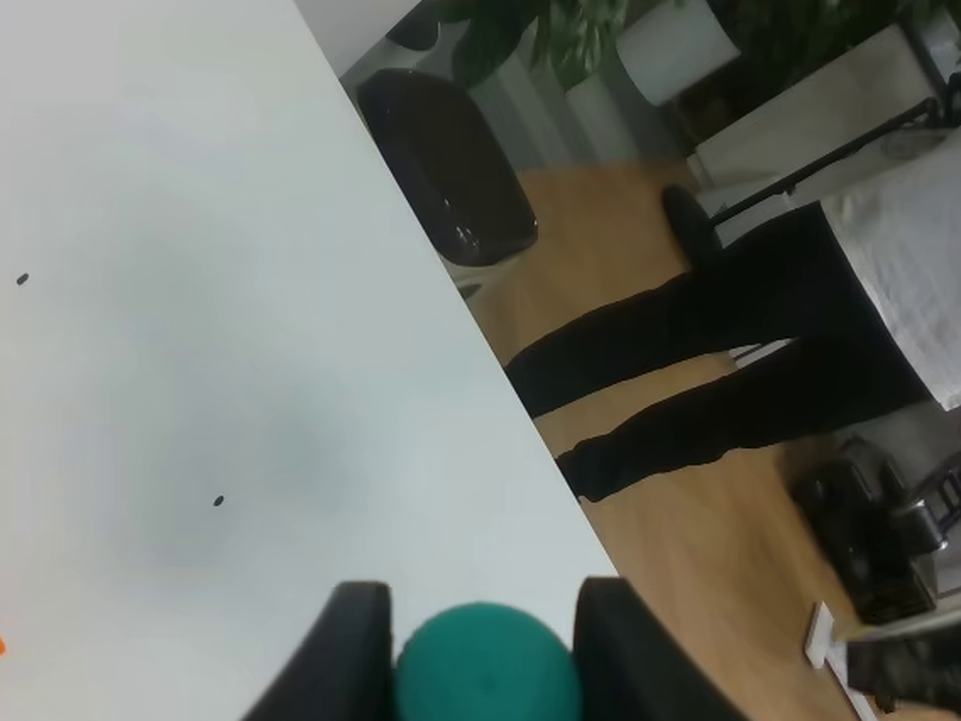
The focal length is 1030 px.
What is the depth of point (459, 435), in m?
0.650
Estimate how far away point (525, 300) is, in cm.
220.9
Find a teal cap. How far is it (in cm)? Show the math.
Position in the image: (488, 701)
Opposite edges: (395, 703), (581, 703)
Size in the image = 581 - 395 = 186 px
True size ~ 1.9 cm
Depth = focal length * true size / size in the image = 1030 * 1.9 / 186 = 10.5 cm
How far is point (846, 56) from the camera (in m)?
3.054
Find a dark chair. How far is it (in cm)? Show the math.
Position in the image: (444, 163)
Opposite edges: (395, 68), (502, 261)
Size in the image = sqrt((502 - 395)**2 + (261 - 68)**2) = 221 px
True size ~ 25.6 cm
Depth = focal length * true size / size in the image = 1030 * 25.6 / 221 = 119.3 cm
